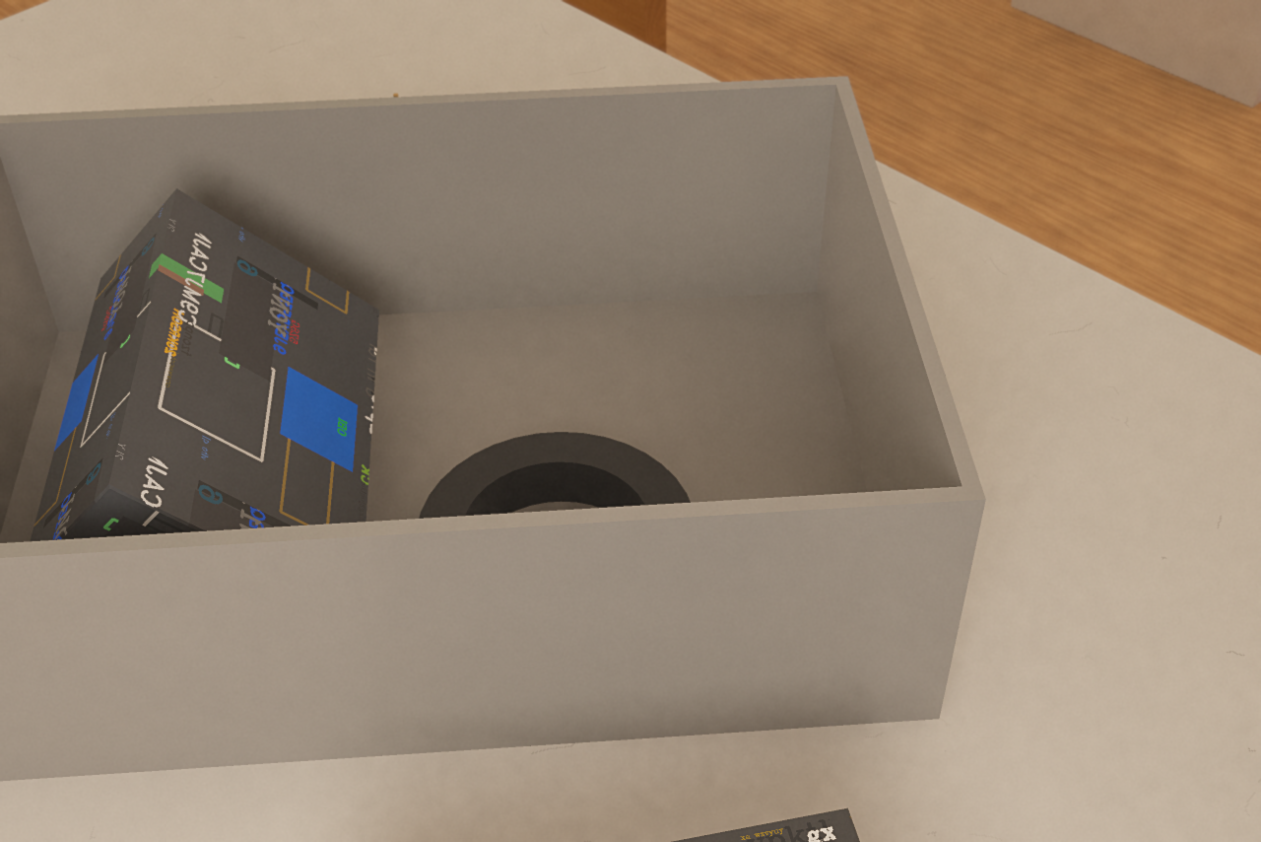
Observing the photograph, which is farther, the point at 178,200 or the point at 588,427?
the point at 588,427

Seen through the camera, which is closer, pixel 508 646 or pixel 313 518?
pixel 508 646

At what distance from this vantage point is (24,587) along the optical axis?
20.15 inches

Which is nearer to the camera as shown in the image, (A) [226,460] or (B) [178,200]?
(A) [226,460]

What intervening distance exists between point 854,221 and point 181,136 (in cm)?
29.5

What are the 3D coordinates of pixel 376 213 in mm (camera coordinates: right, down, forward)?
(-117, -95, 729)

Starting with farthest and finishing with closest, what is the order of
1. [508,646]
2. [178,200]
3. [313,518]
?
[178,200], [313,518], [508,646]

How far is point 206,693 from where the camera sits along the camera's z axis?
1.826ft

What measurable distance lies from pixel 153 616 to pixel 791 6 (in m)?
2.28

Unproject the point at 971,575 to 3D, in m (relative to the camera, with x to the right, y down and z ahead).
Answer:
(0.140, 0.063, 0.651)

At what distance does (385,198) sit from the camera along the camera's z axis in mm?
724

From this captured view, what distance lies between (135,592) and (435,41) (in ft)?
1.74

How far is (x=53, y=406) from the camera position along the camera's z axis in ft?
2.38

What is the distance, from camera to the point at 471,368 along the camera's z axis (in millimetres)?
742

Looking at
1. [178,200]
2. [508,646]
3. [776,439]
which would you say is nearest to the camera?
[508,646]

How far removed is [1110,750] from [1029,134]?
189.4 centimetres

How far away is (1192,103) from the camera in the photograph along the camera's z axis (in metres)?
2.41

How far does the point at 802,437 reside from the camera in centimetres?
70.7

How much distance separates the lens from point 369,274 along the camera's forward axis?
75.3cm

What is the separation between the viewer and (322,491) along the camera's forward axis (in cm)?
60.4

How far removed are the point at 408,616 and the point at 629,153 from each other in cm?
27.0

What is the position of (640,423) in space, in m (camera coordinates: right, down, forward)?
(0.005, 0.001, 0.714)

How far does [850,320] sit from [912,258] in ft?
0.40
